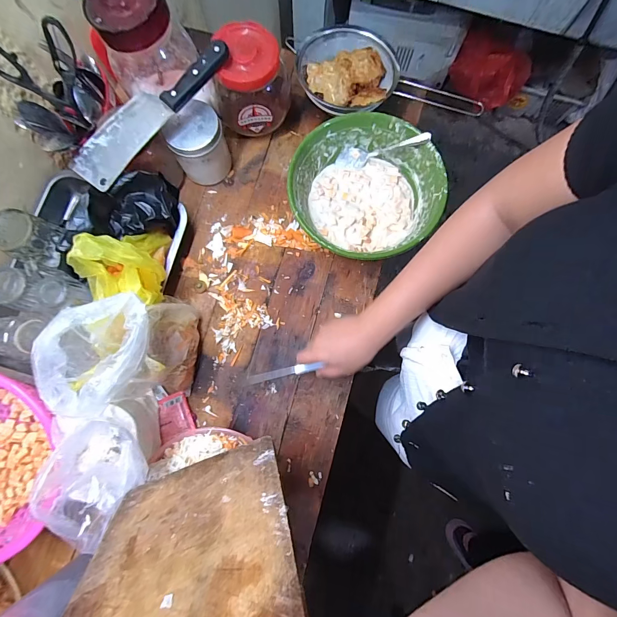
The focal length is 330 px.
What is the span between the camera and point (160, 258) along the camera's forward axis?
1.716 feet

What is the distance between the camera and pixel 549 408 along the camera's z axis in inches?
7.54

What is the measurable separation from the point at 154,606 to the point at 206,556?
4.4 centimetres

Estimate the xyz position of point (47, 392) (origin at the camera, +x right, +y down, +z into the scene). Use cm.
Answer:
(-27.7, 8.9, 35.0)

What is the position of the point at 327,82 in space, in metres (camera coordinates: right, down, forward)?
(0.032, -0.386, 0.564)

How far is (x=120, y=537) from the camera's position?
0.320 meters

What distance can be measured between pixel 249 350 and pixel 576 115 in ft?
5.722

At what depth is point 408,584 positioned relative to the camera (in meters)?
1.091

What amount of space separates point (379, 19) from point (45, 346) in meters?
1.573

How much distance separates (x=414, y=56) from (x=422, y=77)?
0.320 ft

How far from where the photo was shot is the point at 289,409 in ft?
1.749

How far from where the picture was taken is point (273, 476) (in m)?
0.340

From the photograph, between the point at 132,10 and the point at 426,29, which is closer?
the point at 132,10

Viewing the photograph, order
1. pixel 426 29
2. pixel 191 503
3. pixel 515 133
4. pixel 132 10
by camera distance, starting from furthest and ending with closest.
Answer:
pixel 515 133 > pixel 426 29 > pixel 132 10 > pixel 191 503

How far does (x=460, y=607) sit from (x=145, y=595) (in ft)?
0.756

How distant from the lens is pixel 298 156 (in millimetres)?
526

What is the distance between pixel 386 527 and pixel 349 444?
29.3 cm

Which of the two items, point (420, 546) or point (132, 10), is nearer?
point (132, 10)

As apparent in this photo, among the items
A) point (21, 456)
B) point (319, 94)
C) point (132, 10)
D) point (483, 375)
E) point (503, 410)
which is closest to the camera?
point (503, 410)

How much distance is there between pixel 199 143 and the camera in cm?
50.4

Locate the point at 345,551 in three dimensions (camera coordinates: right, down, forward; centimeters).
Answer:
(12.5, 82.6, 112.2)

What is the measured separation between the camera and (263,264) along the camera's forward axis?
0.579 meters

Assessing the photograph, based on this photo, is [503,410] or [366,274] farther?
[366,274]
